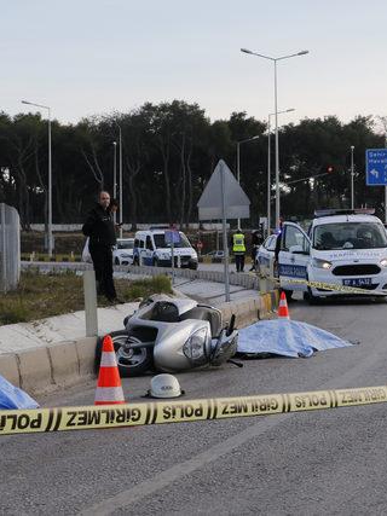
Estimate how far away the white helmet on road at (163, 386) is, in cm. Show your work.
Edge pixels: (146, 392), (184, 392)
Physical size ≈ 29.9 cm
Apparent size = 184 - 146 = 38 px
Focal length ≈ 1100 px
Depth = focal length × physical size / apparent size = 1100 × 29.9 / 38 = 865.5 cm
